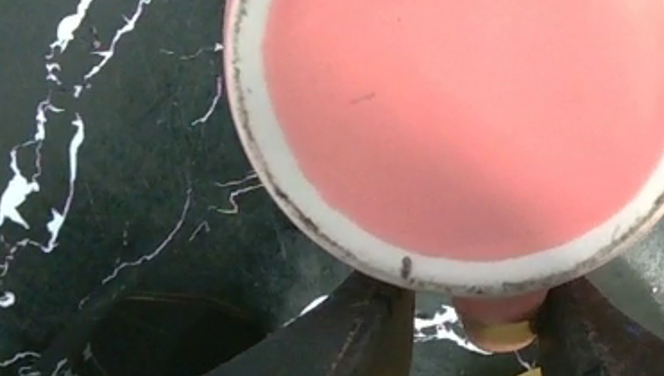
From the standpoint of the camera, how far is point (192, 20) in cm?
20.2

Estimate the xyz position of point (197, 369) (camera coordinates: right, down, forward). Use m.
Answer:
(-0.038, 0.053, 0.241)

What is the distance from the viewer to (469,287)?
0.10m

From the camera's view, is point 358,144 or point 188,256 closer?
point 358,144

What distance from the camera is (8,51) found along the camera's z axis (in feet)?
0.71

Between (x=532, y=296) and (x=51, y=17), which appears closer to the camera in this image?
(x=532, y=296)

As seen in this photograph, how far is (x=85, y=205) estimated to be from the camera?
230mm

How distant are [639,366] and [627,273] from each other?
126 millimetres

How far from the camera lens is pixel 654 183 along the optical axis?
0.294 ft

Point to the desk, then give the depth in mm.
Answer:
(8, 4), 212 mm

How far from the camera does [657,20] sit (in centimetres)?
8.1

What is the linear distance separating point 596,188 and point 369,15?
34 millimetres

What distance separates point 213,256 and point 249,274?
0.44 inches

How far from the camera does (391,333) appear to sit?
0.367 ft

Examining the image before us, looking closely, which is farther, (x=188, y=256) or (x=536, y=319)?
(x=188, y=256)

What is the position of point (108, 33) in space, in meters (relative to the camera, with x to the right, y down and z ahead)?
(-0.055, -0.039, 0.209)

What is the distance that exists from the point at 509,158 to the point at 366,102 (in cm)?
1.8

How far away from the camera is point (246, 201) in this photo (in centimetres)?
21.9
